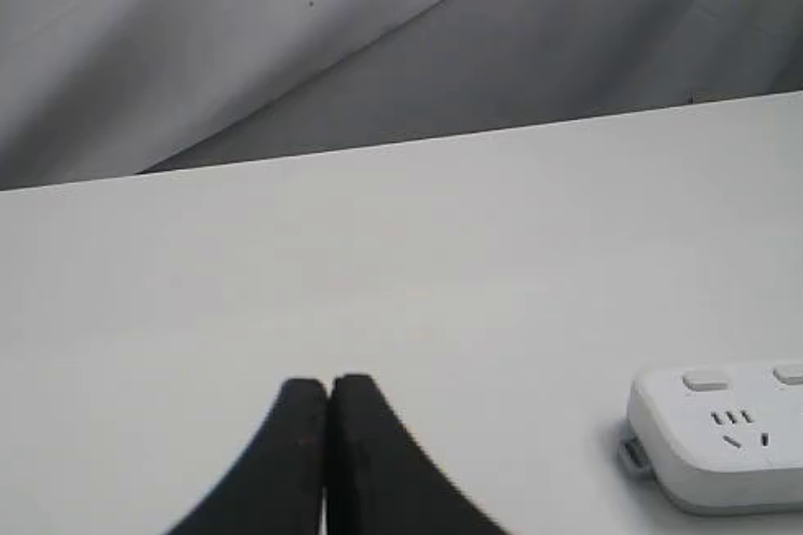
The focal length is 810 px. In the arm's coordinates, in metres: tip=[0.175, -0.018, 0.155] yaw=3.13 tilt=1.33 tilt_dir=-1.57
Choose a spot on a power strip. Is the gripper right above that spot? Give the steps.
Power strip: pixel (746, 437)
Where the gripper would land: below the image
Gap right in the image ≈ 0.162 m
Gap up in the image ≈ 0.154 m
Image right, in the arm's axes = (cos(yaw), sin(yaw)) = (cos(3.13), sin(3.13)) = (-1.000, 0.012)
Image up, in the arm's axes = (-sin(yaw), cos(yaw)) = (-0.012, -1.000)
Move = gap right * image right + gap up * image up = 0.162 * (-1.000, 0.012) + 0.154 * (-0.012, -1.000) = (-0.164, -0.152) m
Target = tip + move = (0.175, -0.018) + (-0.164, -0.152) = (0.011, -0.170) m
Length of the move = sqrt((-0.164)^2 + (-0.152)^2) = 0.224 m
Lined up (within 0.02 m)? 0.224 >= 0.02, so no
